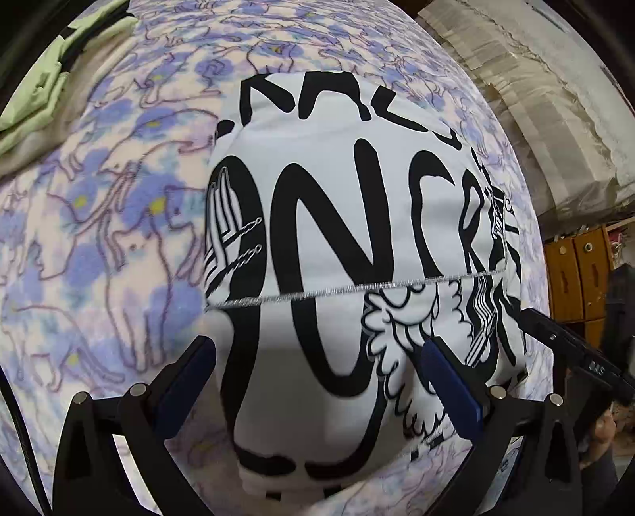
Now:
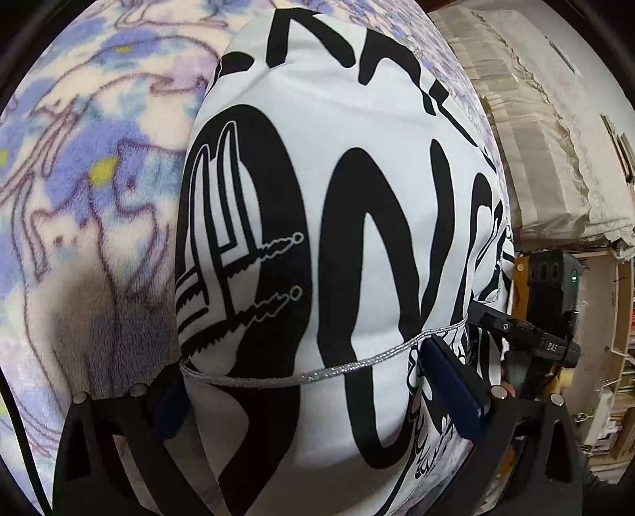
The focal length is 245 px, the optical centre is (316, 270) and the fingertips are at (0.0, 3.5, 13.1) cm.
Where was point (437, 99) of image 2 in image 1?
[378, 105]
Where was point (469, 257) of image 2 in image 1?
[417, 219]
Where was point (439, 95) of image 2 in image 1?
[385, 100]
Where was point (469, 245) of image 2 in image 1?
[412, 209]
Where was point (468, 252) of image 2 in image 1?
[413, 214]
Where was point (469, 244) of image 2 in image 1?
[413, 208]
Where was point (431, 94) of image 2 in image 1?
[373, 102]
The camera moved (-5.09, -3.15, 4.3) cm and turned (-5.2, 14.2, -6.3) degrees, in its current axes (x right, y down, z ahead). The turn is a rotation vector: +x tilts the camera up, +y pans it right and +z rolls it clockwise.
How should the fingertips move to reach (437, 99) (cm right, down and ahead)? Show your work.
Same point in image 1: (378, 105)
Lens distortion: too large to triangulate
Depth ≈ 11.4 cm
Right of the camera ≈ 7.8 cm
Down from the camera ≈ -11.0 cm
Offset = (right, down, depth) − fingertips = (7.8, -11.0, 11.4) − (0.0, 3.5, 13.1) = (7.8, -14.5, -1.7) cm
If I closed now, would that point be between the fingertips? no
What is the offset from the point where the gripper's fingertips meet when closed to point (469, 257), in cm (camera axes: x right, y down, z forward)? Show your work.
Same point in image 1: (417, 219)
Lens distortion: too large to triangulate
Depth ≈ 12.3 cm
Right of the camera ≈ 9.0 cm
Down from the camera ≈ -0.7 cm
Offset = (right, down, depth) − fingertips = (9.0, -0.7, 12.3) − (0.0, 3.5, 13.1) = (9.0, -4.2, -0.8) cm
If I closed now, would that point be between the fingertips? no
